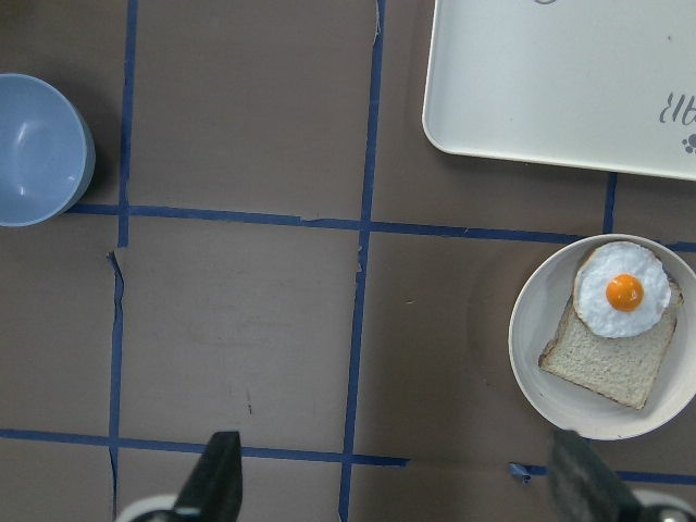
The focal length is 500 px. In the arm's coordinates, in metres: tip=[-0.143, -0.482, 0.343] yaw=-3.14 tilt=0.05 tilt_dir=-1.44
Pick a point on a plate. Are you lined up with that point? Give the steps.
Plate: pixel (571, 407)
Where the gripper would land: (365, 300)
Error right in the picture: about 0.204 m
Error up in the picture: about -0.107 m
Picture right, in the arm's axes = (cos(yaw), sin(yaw)) = (cos(-3.14), sin(-3.14)) = (-1.000, -0.002)
Picture up, in the arm's axes = (-sin(yaw), cos(yaw)) = (0.002, -1.000)
Move = error right * picture right + error up * picture up = 0.204 * (-1.000, -0.002) + (-0.107) * (0.002, -1.000) = (-0.204, 0.107) m
New position = tip + move = (-0.143, -0.482) + (-0.204, 0.107) = (-0.347, -0.375) m
Length of the move = sqrt((-0.204)^2 + 0.107^2) = 0.230 m
Lined up (within 0.02 m)? 0.230 >= 0.02, so no
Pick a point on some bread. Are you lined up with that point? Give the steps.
Bread: pixel (617, 369)
Where the gripper would land: (365, 300)
Error right in the picture: about 0.243 m
Error up in the picture: about -0.066 m
Picture right, in the arm's axes = (cos(yaw), sin(yaw)) = (cos(-3.14), sin(-3.14)) = (-1.000, -0.002)
Picture up, in the arm's axes = (-sin(yaw), cos(yaw)) = (0.002, -1.000)
Move = error right * picture right + error up * picture up = 0.243 * (-1.000, -0.002) + (-0.066) * (0.002, -1.000) = (-0.243, 0.066) m
New position = tip + move = (-0.143, -0.482) + (-0.243, 0.066) = (-0.386, -0.416) m
Length of the move = sqrt((-0.243)^2 + 0.066^2) = 0.252 m
Lined up (within 0.02 m)? 0.252 >= 0.02, so no
